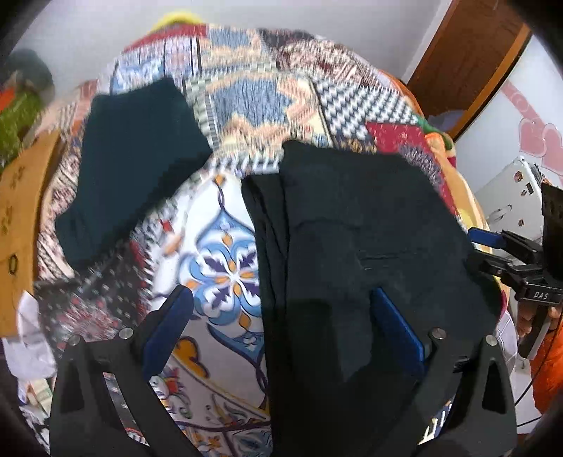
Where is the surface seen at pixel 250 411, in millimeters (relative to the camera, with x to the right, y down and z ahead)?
(-19, 110, 93)

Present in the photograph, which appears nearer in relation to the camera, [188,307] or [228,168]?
[188,307]

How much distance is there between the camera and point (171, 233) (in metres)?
0.16

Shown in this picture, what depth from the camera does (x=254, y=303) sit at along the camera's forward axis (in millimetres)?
129

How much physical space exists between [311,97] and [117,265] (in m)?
0.35

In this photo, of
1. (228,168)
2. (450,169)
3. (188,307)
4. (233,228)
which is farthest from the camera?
(450,169)

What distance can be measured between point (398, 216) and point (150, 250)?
0.717 ft

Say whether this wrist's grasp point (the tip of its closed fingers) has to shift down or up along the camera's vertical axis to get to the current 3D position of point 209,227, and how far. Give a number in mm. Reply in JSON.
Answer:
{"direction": "up", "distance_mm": 34}

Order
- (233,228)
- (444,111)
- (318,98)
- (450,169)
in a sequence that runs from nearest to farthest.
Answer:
(233,228), (318,98), (450,169), (444,111)

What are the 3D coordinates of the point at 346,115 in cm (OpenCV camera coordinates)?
(10.6, -18.3, 31.0)

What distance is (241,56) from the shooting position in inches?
14.84

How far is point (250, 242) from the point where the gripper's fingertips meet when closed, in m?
0.04

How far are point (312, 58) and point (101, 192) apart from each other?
0.49 m

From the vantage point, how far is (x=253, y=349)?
11.2 centimetres

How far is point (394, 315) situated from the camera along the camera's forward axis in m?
0.07

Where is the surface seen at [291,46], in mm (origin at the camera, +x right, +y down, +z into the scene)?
(24, -456, 404)

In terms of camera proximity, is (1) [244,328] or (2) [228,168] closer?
(1) [244,328]

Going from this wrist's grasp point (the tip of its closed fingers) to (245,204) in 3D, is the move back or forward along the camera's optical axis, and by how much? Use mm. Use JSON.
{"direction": "forward", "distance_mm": 37}

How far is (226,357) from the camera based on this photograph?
0.357 feet

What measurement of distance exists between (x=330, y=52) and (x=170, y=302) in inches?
23.16

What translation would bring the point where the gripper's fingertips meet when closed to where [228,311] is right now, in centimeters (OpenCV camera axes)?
(-3.3, 1.8, -0.6)

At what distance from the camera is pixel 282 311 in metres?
0.12

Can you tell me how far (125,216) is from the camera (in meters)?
0.19

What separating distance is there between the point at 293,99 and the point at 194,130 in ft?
0.49

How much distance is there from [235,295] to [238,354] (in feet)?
0.12

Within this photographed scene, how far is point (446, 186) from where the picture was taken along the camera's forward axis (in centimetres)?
32.5
